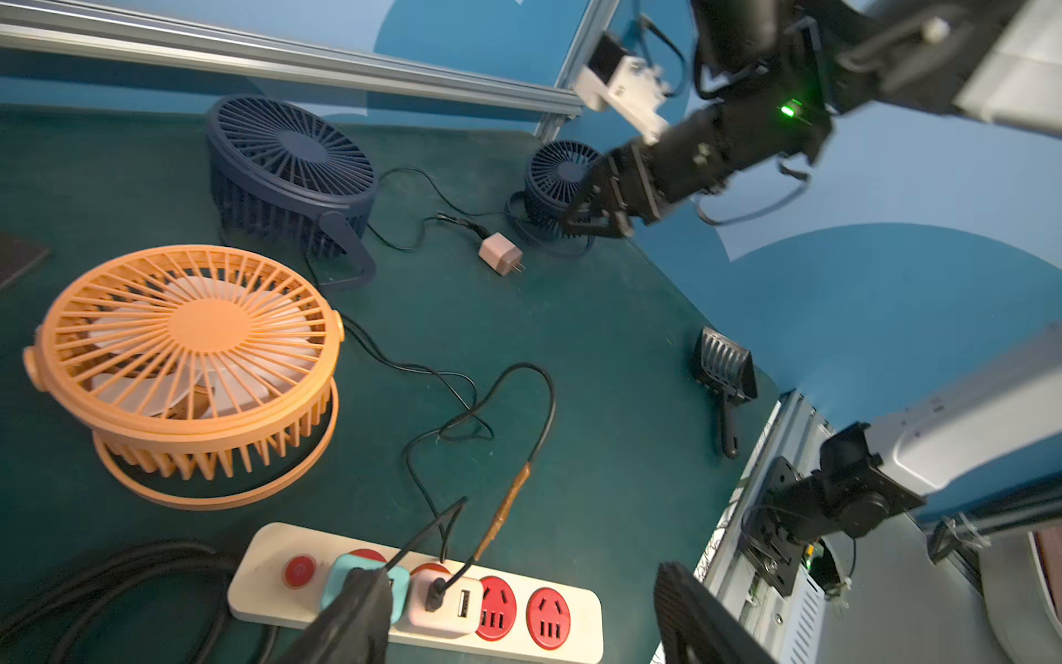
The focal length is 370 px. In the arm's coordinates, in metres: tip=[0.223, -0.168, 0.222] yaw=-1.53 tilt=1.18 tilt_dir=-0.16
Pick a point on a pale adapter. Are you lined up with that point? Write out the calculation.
Pale adapter: at (454, 603)
Spot straight below the gripper: (407, 620)
Gap right in the image: about 0.026 m
Gap up in the image: about 0.008 m
Image right, in the arm's axes = (cos(yaw), sin(yaw)) = (cos(-1.53), sin(-1.53)) = (0.041, -0.999)
Image up, in the arm's axes = (-sin(yaw), cos(yaw)) = (0.999, 0.041)
Move = gap right * image right + gap up * image up = 0.026 * (0.041, -0.999) + 0.008 * (0.999, 0.041) = (0.009, -0.026) m
Target = tip + move = (0.223, -0.168) + (0.009, -0.026) = (0.232, -0.194) m
Distance to move = sqrt(0.009^2 + (-0.026)^2) = 0.028 m
Lined up (within 0.02 m)? 0.028 >= 0.02, so no
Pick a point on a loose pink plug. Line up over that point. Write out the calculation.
Loose pink plug: at (501, 254)
Spot straight below the gripper: (407, 620)
Gap right in the image: about 0.056 m
Gap up in the image: about 0.364 m
Image right, in the arm's axes = (cos(yaw), sin(yaw)) = (cos(-1.53), sin(-1.53)) = (0.041, -0.999)
Image up, in the arm's axes = (-sin(yaw), cos(yaw)) = (0.999, 0.041)
Move = gap right * image right + gap up * image up = 0.056 * (0.041, -0.999) + 0.364 * (0.999, 0.041) = (0.366, -0.041) m
Target = tip + move = (0.223, -0.168) + (0.366, -0.041) = (0.589, -0.209) m
Distance to move = sqrt(0.366^2 + (-0.041)^2) = 0.368 m
Lined up before moving (within 0.02 m)? 0.368 >= 0.02, so no
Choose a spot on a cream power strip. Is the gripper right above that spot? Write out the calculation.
Cream power strip: at (567, 618)
Spot straight below the gripper: (407, 620)
Gap right in the image: about 0.121 m
Gap up in the image: about 0.007 m
Image right, in the arm's axes = (cos(yaw), sin(yaw)) = (cos(-1.53), sin(-1.53)) = (0.041, -0.999)
Image up, in the arm's axes = (-sin(yaw), cos(yaw)) = (0.999, 0.041)
Move = gap right * image right + gap up * image up = 0.121 * (0.041, -0.999) + 0.007 * (0.999, 0.041) = (0.012, -0.121) m
Target = tip + move = (0.223, -0.168) + (0.012, -0.121) = (0.235, -0.289) m
Distance to move = sqrt(0.012^2 + (-0.121)^2) = 0.122 m
Lined up (within 0.02 m)? 0.122 >= 0.02, so no
